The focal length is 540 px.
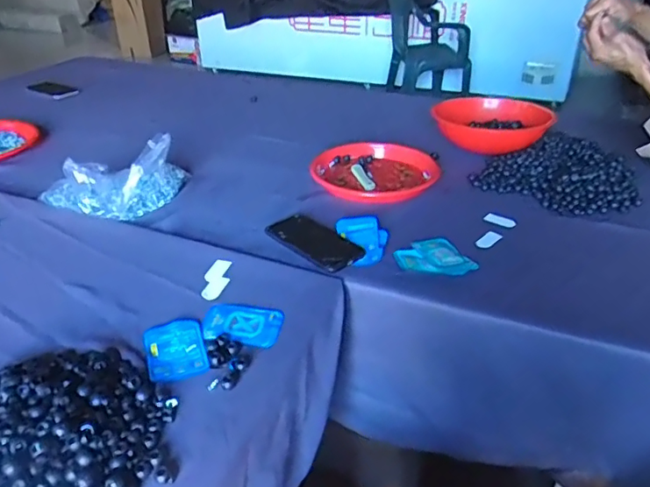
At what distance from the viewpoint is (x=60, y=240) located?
842mm

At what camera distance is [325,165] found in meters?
1.08

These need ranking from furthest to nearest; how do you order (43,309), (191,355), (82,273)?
(82,273), (43,309), (191,355)

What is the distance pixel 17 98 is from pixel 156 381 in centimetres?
125.7

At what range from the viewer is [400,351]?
78.7 centimetres

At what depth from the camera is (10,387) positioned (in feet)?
1.76

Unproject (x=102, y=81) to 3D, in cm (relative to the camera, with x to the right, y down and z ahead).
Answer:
(-68.8, -49.9, 166.4)

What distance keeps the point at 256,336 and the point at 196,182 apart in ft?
1.62

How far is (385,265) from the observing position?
0.80m

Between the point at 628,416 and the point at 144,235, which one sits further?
the point at 144,235

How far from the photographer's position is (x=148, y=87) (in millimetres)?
1751

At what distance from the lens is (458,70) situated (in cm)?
272.2

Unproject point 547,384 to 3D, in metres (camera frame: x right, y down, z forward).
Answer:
(0.294, 0.186, 0.722)

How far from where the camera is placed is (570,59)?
2.51 m

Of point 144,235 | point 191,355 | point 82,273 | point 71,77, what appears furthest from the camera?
point 71,77

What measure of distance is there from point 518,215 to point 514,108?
0.36 meters

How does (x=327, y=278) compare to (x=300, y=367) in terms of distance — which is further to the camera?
(x=327, y=278)

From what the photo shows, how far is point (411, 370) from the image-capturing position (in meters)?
0.79

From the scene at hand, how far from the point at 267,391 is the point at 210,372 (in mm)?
67

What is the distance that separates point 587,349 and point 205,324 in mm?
463

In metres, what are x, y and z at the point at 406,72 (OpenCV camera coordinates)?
(0.415, -0.872, 2.768)

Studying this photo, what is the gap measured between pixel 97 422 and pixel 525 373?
0.52 m

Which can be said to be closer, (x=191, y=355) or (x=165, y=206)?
(x=191, y=355)
